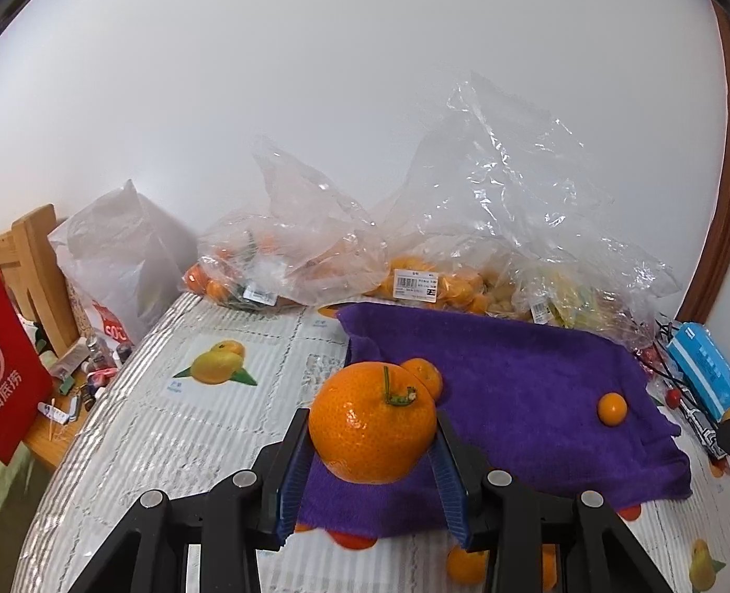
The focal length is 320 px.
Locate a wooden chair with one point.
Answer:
(31, 266)

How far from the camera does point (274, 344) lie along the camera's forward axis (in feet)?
1.063

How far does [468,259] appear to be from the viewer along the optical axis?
1.194 ft

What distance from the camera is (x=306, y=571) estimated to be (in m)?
0.141

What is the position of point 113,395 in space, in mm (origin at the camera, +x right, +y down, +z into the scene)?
(-251, 89, 237)

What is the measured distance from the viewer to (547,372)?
312mm

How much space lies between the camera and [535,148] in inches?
11.18

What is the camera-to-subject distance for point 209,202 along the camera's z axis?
1.590 ft

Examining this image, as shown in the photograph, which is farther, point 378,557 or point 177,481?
point 177,481

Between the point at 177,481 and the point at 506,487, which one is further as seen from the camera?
the point at 177,481

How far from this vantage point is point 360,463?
8.7cm

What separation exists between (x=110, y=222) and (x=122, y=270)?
7.6cm

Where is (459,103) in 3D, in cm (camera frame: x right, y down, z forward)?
(8.3, -17.8, 24.7)

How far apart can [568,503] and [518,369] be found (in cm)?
27.8

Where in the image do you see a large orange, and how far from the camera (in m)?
[371, 423], 0.088 m

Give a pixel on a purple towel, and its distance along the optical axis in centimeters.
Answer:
[523,391], 28.5 centimeters

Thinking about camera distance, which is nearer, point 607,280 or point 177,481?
point 177,481

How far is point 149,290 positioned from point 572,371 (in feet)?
1.947

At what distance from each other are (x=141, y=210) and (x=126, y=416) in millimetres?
319

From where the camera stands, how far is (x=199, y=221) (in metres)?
0.501
